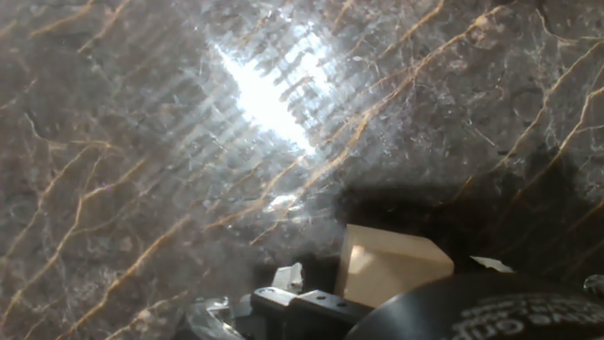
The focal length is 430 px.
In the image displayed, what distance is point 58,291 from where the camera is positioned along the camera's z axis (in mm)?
252

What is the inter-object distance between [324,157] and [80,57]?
5.91 inches

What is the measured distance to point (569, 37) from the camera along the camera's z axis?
0.799ft

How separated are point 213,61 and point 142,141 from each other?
62 millimetres

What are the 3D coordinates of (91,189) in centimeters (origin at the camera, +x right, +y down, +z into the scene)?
(-12.6, 1.0, 24.9)

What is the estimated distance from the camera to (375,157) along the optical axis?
24.8 centimetres

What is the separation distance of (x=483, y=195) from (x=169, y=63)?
19.6 centimetres

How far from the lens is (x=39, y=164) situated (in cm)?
24.8

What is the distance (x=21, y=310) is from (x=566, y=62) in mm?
348

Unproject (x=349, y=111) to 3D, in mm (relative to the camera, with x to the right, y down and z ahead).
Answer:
(24, -35, 246)

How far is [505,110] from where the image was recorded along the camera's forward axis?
0.807 ft

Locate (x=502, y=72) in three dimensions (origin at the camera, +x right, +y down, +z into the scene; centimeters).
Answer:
(11.1, -5.7, 24.5)

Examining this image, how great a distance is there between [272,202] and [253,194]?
0.01 metres

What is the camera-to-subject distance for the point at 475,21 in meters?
0.24

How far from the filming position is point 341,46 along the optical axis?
9.62 inches

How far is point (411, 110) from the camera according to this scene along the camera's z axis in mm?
246

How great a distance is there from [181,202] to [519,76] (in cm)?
20.7

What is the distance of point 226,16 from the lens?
243 mm
